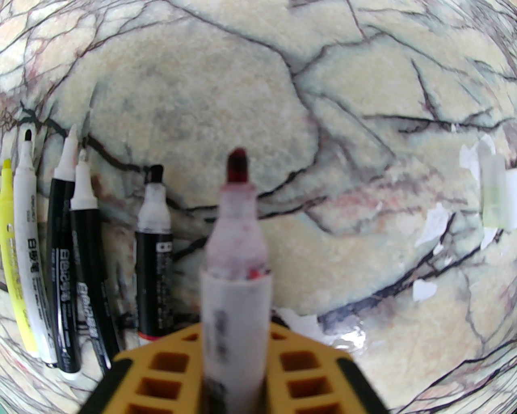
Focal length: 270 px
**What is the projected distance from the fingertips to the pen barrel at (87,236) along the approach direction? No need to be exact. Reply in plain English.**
To be level with the pen barrel at (87,236), the gripper must still advance 2 centimeters.

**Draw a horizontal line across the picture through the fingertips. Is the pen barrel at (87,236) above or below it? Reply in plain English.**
The pen barrel at (87,236) appears above the fingertips in the picture.

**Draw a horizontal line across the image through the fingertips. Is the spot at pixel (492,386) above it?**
No.

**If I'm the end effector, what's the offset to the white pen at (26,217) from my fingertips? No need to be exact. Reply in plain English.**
The hand-frame displacement from the fingertips to the white pen at (26,217) is 10 centimeters left, 3 centimeters up and 3 centimeters forward.

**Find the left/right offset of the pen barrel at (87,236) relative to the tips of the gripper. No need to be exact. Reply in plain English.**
Compared with the fingertips, the pen barrel at (87,236) sits off to the side by 6 centimeters left.

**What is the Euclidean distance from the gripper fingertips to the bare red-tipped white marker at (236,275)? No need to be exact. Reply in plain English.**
The distance separating the bare red-tipped white marker at (236,275) from the fingertips is 5 centimeters.

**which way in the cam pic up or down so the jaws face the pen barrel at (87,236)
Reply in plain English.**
In the gripper's camera frame, the direction toward the pen barrel at (87,236) is up.

